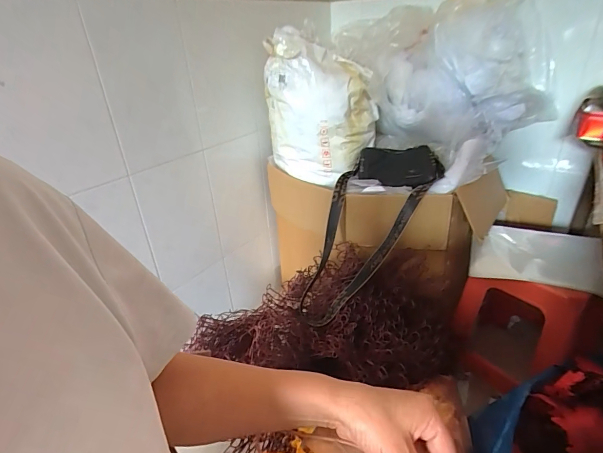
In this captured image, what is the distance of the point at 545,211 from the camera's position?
1.271m

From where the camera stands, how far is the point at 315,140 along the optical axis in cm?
106.4

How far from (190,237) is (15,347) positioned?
1.145 metres

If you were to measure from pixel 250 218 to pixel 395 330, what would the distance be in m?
0.680

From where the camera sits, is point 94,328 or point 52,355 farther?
point 94,328

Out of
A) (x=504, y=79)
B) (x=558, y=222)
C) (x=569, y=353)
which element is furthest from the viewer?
(x=558, y=222)

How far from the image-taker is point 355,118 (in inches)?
41.60

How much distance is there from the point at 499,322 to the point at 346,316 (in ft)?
2.553

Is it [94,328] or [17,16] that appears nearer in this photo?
[94,328]

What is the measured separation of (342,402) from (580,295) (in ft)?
2.790

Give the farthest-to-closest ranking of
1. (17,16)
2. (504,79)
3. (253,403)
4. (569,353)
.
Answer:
(504,79) → (569,353) → (17,16) → (253,403)

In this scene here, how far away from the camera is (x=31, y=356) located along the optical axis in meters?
0.177

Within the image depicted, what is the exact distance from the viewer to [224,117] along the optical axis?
131.8 centimetres

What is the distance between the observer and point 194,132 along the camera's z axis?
1.153 metres

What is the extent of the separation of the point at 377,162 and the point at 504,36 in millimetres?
467

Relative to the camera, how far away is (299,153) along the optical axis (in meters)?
1.123

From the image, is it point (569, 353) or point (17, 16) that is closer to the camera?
point (17, 16)

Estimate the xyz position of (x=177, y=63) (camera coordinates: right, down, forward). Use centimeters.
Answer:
(-34.5, -45.5, 100.0)

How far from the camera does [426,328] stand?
1.032 meters

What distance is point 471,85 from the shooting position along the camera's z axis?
1080 millimetres

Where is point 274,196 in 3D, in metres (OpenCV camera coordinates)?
(-0.102, -0.113, 1.373)

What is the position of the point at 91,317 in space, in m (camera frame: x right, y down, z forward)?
(-0.125, 0.054, 0.214)

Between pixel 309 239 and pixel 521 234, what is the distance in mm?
691
